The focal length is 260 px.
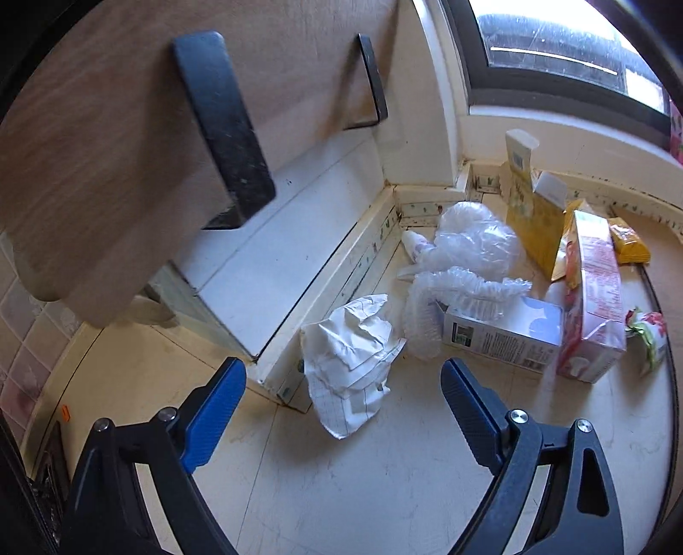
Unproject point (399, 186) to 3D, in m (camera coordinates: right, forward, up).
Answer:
(0.076, 0.313, 0.131)

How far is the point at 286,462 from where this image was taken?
0.155 m

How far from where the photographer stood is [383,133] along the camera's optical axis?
0.270 m

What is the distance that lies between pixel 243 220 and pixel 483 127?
1.195 ft

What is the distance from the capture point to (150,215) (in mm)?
75

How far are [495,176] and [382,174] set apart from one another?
176 millimetres

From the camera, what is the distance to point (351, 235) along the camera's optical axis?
259 mm

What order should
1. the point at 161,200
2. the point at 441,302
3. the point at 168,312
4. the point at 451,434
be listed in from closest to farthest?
the point at 161,200 < the point at 451,434 < the point at 441,302 < the point at 168,312

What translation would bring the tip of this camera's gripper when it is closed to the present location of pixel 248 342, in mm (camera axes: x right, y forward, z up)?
(-63, 39, -1)

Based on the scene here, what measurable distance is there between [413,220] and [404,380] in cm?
21.1

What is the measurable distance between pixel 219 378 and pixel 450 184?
30.5cm

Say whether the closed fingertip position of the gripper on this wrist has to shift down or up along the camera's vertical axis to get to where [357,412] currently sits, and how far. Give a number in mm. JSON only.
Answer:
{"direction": "down", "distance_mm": 41}

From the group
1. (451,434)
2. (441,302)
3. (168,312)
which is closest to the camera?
(451,434)

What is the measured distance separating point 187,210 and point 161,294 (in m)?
0.122

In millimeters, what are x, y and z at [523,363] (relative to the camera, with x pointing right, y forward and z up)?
(129, 146, -52)

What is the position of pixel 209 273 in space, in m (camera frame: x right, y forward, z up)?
(-0.074, 0.137, 0.009)

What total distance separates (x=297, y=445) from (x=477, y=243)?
0.637 feet

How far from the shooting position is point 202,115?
6.3cm

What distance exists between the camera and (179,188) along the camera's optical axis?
82mm

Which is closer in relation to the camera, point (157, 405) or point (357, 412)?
point (357, 412)

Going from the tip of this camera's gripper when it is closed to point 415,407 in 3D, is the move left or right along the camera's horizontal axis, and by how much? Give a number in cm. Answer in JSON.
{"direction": "right", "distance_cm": 5.2}

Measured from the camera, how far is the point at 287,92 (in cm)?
10.6

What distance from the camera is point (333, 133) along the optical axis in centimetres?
17.3

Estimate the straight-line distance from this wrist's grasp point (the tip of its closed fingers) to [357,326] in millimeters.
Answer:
39

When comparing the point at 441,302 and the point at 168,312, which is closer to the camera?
the point at 441,302

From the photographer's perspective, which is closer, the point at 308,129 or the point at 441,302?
the point at 308,129

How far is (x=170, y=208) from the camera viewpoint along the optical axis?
83 mm
